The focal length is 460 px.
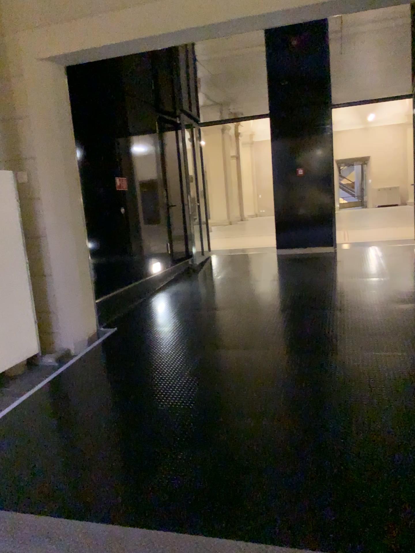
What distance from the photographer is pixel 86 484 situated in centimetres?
249

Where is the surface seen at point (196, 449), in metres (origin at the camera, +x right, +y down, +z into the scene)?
(-0.06, 1.05, 2.70)

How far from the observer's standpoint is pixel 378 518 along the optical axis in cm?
202

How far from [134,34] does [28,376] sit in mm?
3202

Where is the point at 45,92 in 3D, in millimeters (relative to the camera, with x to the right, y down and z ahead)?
(-1585, -1747, 4523)

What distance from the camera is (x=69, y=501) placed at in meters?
2.38

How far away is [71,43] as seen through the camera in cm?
432

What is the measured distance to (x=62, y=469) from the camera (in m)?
2.64

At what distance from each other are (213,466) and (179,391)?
992 mm

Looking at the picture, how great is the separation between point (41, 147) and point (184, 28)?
177 cm

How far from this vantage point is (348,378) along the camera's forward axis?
334 cm

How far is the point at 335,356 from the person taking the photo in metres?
3.67

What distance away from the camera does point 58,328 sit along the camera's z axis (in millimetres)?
4793

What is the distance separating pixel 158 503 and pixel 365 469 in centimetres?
107

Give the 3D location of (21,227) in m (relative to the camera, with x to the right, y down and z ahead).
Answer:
(-1.80, -0.43, 4.49)

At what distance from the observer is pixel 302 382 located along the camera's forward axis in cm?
337

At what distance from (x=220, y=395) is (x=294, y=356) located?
31.0 inches

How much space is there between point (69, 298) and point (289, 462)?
124 inches
